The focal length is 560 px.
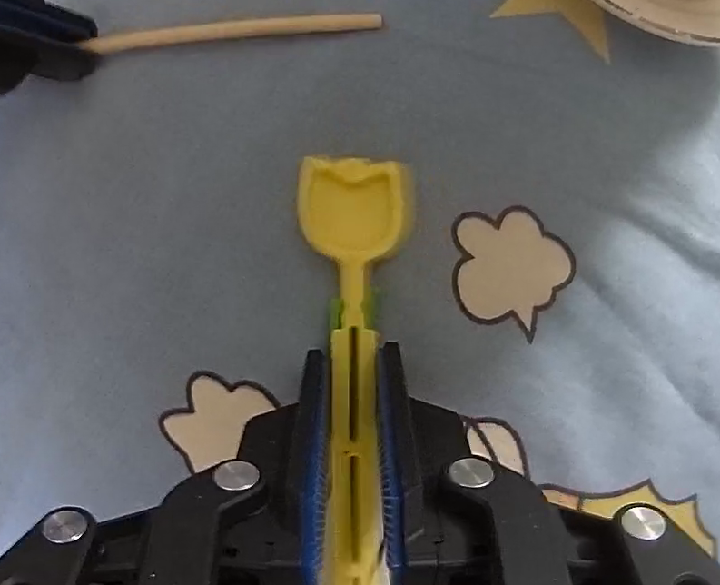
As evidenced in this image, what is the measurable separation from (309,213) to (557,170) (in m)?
0.064

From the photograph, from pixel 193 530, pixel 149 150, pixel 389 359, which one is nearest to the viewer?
pixel 193 530

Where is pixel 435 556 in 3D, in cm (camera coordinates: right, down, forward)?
(1.0, 3.6, 7.0)

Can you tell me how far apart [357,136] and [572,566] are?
0.107m

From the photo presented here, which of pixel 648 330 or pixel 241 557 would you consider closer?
pixel 241 557

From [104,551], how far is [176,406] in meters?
0.059

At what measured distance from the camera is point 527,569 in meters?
0.062

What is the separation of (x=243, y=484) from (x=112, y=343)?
0.069 m

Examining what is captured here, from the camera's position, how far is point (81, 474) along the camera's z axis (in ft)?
0.413

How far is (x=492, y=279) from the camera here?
0.132m

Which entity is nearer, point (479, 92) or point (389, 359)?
point (389, 359)

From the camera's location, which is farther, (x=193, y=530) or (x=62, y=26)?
(x=62, y=26)

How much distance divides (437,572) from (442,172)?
94mm

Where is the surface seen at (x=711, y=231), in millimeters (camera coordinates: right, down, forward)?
(96, -14, 131)

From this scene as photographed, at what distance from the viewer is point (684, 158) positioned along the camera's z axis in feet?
0.438

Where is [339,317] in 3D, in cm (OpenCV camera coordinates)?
(-0.5, 0.6, 12.7)

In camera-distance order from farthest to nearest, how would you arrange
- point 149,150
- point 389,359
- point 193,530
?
point 149,150 → point 389,359 → point 193,530

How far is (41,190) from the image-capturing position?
0.134 m

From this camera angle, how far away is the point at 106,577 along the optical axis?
2.63 inches

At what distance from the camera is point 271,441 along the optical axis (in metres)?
0.095

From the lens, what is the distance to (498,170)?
0.134 meters

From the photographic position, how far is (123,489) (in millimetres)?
126

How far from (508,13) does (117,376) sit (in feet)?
0.468
